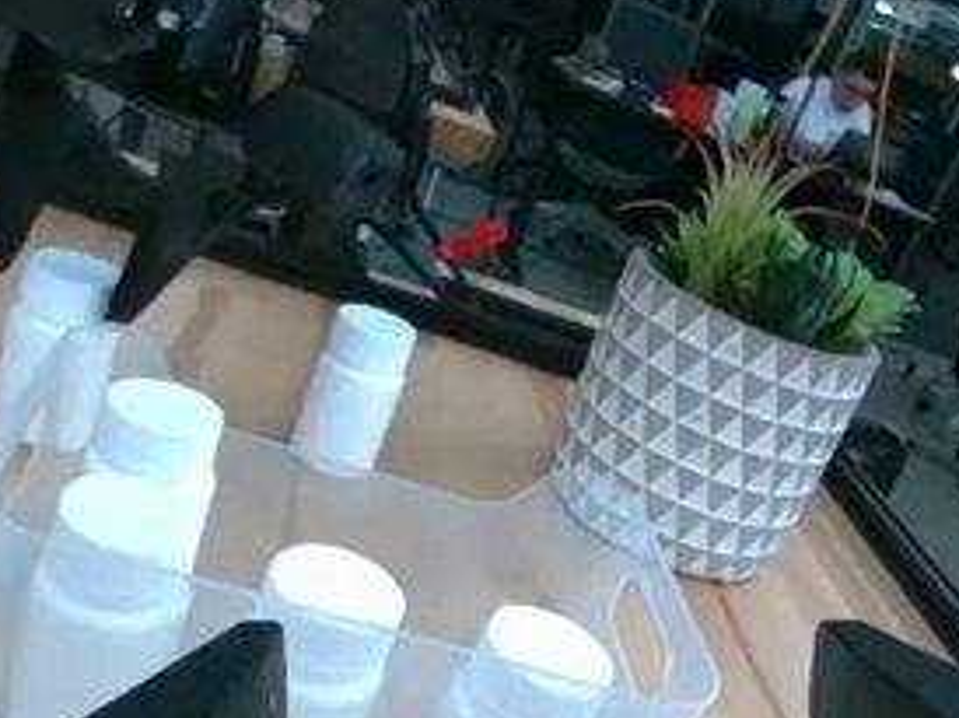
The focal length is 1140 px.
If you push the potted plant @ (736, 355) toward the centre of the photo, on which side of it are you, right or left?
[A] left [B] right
[B]
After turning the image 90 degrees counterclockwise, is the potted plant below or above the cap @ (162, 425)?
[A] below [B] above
[B]
